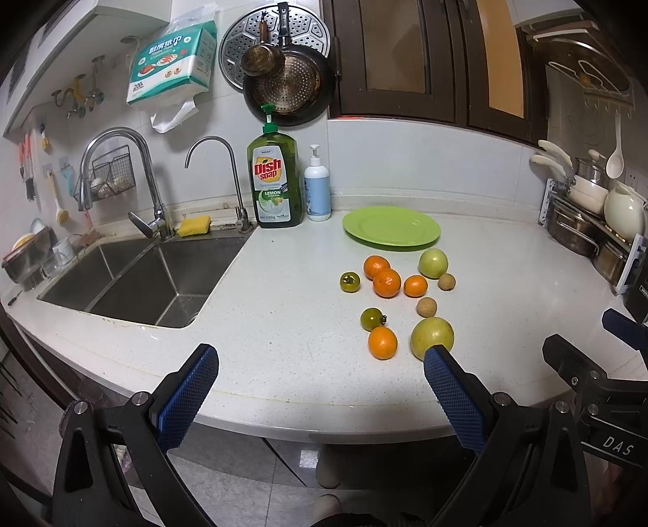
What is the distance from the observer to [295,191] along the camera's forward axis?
0.55 meters

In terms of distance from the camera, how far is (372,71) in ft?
1.69

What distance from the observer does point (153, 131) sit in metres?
0.55

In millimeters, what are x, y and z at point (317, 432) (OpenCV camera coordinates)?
(-4, 147, 200)

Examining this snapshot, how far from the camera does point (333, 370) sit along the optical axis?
258mm

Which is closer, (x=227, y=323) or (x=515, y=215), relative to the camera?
(x=227, y=323)

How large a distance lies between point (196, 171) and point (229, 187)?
0.400 feet

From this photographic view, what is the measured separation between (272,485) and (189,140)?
1.15m

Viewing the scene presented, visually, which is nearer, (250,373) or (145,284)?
(250,373)

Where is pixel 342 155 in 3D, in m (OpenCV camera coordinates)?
(0.054, -0.313, 0.595)

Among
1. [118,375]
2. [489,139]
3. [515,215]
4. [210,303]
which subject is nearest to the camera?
[118,375]

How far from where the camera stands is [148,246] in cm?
61.9

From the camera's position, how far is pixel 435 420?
19.4cm

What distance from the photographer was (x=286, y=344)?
293 mm

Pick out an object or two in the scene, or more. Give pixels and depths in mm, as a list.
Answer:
- white pump bottle (317,189): 559 mm
- dish soap bottle (276,183): 521 mm
- steel sink (134,280): 541 mm
- green plate (391,227): 549 mm

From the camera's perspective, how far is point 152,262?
2.029ft

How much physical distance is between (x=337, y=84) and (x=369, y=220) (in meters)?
0.40

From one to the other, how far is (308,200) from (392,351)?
43.5 cm
